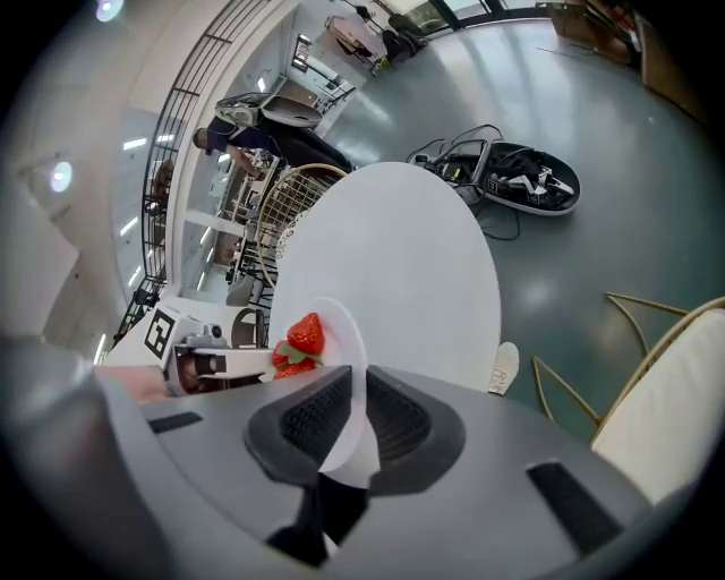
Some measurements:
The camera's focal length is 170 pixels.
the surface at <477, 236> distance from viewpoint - 111 mm.
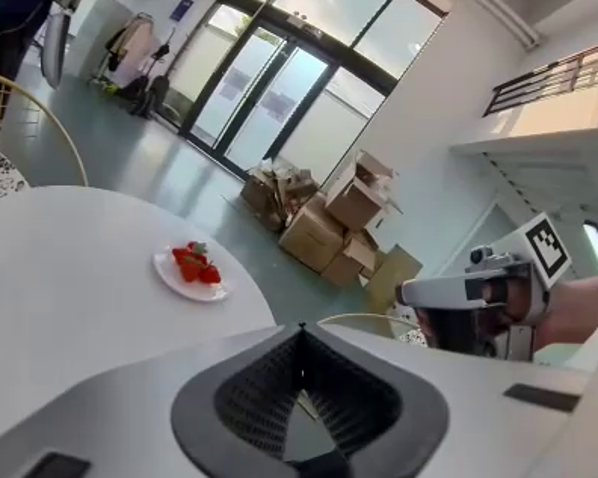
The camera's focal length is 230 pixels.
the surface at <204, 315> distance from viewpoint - 330 mm.
